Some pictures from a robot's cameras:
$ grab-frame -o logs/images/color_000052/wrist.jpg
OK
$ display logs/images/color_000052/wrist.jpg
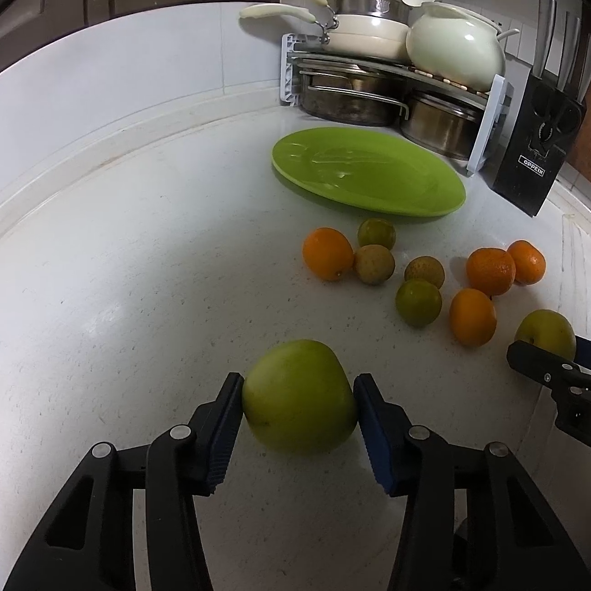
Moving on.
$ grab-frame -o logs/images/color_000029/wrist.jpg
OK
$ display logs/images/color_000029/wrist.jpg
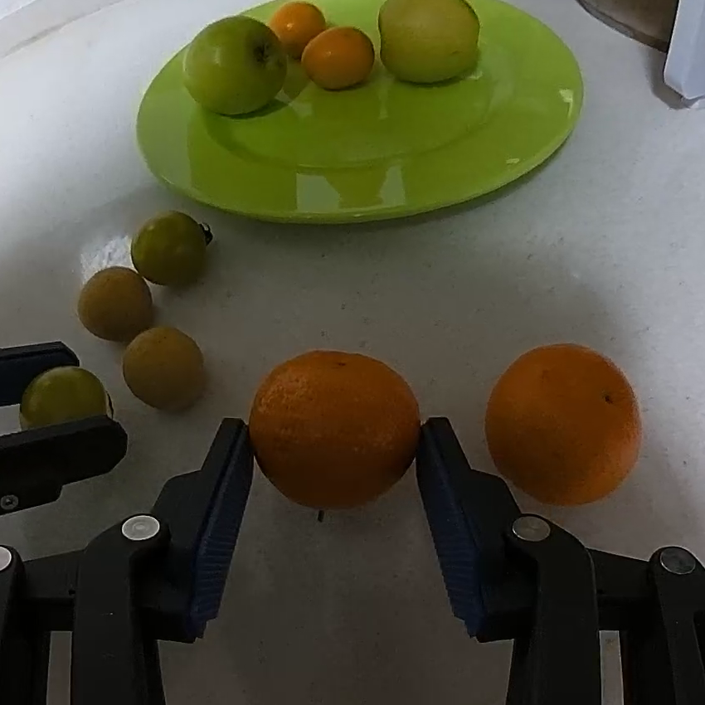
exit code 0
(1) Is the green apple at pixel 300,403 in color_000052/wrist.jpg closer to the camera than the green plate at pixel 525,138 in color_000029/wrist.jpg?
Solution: Yes
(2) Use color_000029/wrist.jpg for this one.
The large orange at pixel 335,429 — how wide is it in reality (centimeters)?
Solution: Approx. 3.8 centimeters
